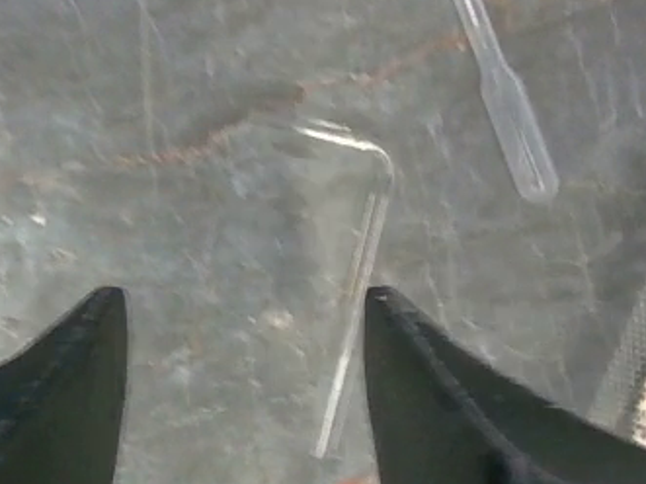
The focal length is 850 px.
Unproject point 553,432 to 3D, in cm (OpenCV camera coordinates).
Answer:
(2.3, 1.9, 8.7)

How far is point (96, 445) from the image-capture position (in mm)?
116

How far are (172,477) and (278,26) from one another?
13.7 cm

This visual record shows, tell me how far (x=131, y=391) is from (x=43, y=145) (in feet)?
0.25

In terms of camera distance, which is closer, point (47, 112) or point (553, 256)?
point (47, 112)

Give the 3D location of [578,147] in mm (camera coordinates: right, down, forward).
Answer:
(75, -28, 257)

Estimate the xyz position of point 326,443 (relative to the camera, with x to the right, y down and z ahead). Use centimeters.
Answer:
(0.1, 6.1, 25.9)

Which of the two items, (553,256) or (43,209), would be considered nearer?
(43,209)

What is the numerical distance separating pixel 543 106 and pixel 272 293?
0.10 meters

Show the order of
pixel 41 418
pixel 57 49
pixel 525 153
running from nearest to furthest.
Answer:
pixel 41 418
pixel 57 49
pixel 525 153

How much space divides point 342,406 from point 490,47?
11.5 centimetres

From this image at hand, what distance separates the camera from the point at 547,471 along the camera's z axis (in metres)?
0.07

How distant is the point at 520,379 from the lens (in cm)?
26.6

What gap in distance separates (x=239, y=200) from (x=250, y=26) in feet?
0.16

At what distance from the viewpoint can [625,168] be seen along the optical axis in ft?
0.85

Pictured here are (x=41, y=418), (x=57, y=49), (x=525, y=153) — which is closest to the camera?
(x=41, y=418)

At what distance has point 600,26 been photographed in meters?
0.25

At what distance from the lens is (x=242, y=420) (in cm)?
25.4

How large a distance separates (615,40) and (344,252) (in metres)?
0.10

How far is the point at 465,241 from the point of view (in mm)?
256

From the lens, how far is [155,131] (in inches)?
9.33

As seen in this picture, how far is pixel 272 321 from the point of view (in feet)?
0.82
